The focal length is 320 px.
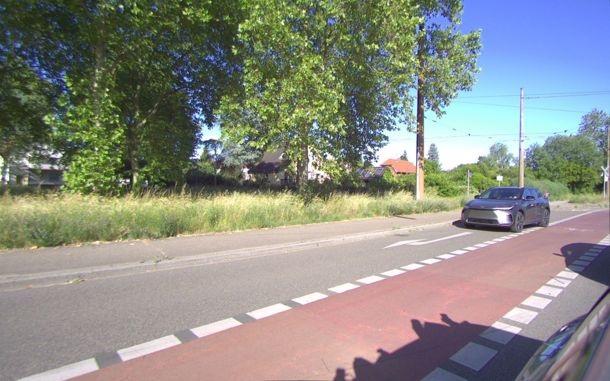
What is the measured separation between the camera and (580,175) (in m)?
49.9

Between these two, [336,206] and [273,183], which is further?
[273,183]

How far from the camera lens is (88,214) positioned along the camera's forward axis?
8.60 meters

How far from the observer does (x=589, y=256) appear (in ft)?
22.6

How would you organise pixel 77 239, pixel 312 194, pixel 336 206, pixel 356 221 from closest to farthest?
pixel 77 239 < pixel 356 221 < pixel 336 206 < pixel 312 194

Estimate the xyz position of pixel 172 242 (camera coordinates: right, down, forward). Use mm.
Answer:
(-3081, 1295, 7604)

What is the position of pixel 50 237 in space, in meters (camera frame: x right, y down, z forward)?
(-5.50, 1.06, 6.91)

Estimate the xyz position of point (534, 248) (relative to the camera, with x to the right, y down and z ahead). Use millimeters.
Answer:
(5794, 1469, 7826)

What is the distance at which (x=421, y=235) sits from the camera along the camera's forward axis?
987cm

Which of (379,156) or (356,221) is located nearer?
(356,221)

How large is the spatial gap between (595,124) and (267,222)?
77620mm

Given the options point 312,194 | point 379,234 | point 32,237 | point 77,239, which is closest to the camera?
point 32,237

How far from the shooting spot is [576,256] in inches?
274

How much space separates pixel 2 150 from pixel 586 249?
60.8 meters

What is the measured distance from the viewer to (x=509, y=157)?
67632 mm

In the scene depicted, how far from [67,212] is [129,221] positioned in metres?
1.45

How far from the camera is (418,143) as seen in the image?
19.5m

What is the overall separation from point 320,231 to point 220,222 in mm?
3065

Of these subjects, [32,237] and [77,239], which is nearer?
[32,237]

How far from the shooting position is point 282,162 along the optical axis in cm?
2198

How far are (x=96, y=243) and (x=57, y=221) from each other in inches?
41.9

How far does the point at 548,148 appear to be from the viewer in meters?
51.9

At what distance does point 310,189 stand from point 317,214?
13.5 feet
